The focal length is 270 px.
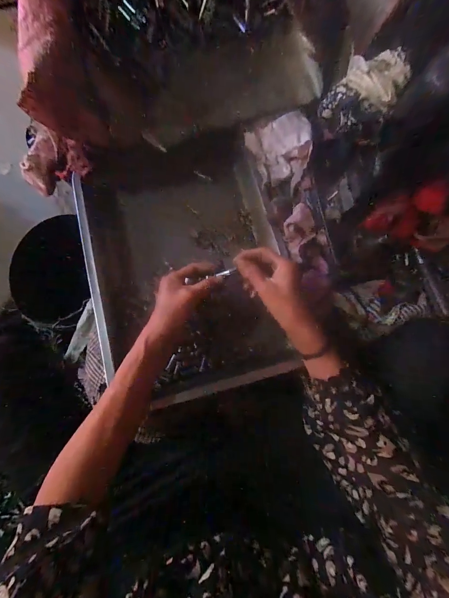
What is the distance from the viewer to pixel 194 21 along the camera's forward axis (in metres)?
0.419

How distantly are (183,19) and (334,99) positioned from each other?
28.9cm

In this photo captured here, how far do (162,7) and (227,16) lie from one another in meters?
0.099

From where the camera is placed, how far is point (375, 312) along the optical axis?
1.256 ft

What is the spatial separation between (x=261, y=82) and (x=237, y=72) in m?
0.043

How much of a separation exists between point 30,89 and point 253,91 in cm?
31.3

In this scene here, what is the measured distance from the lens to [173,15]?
411mm

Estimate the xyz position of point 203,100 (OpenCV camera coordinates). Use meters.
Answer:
(-0.035, -0.323, 0.441)

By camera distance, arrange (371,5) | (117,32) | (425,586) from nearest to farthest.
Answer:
1. (425,586)
2. (371,5)
3. (117,32)

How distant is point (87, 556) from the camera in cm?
23.8

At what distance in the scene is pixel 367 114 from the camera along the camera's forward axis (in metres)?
0.305

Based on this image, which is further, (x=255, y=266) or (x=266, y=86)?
(x=266, y=86)

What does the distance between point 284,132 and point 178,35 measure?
0.761ft

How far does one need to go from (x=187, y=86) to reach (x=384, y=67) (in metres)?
0.290

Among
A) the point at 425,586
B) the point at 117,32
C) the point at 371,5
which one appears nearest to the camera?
the point at 425,586

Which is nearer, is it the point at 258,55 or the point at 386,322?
the point at 386,322

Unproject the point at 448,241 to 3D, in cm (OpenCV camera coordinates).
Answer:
(31.5, -8.1, 38.1)

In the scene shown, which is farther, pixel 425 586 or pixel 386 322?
pixel 386 322

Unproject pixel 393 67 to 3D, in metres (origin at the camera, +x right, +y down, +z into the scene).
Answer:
(0.177, -0.243, 0.284)

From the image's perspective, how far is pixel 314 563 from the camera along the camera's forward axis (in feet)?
0.973

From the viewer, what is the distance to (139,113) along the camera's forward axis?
0.428 metres

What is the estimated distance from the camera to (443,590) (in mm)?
220

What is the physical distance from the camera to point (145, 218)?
46.3cm
